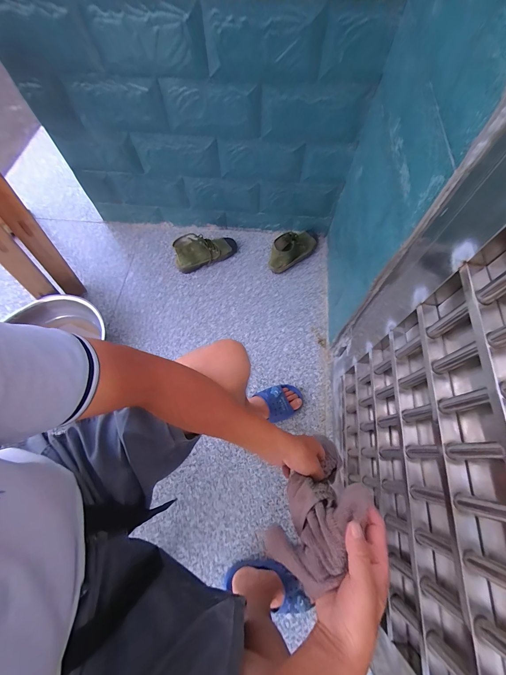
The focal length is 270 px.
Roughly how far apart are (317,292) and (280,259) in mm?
192

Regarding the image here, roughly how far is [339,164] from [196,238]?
0.559 meters

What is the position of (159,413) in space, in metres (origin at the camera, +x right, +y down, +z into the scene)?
(-0.124, 0.101, 0.357)

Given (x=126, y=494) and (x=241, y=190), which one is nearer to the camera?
(x=126, y=494)

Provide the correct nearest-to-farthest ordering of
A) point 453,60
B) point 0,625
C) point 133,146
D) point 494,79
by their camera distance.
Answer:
point 0,625, point 494,79, point 453,60, point 133,146

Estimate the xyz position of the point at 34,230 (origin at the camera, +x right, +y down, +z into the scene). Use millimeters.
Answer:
(-632, -309, 779)

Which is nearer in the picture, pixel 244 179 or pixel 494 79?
pixel 494 79

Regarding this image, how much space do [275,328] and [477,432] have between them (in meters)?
0.699

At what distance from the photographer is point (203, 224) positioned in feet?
3.856

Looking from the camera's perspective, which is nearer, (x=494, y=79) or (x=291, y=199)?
(x=494, y=79)

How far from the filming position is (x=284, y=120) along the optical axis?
2.600 ft

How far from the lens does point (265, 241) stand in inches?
46.11

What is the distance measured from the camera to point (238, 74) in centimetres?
71.2

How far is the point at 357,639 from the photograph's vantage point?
0.889ft

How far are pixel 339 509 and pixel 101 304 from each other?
100.8cm

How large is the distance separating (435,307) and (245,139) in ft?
2.581

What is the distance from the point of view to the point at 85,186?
1.009 meters

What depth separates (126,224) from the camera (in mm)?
1155

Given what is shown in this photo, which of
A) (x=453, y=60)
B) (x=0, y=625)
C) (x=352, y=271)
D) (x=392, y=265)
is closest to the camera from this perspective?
(x=0, y=625)

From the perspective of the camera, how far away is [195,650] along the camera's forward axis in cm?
33.7

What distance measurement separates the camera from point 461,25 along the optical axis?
366 millimetres

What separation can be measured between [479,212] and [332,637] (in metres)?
0.500

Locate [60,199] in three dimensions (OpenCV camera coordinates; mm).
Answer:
(-849, -607, 1186)
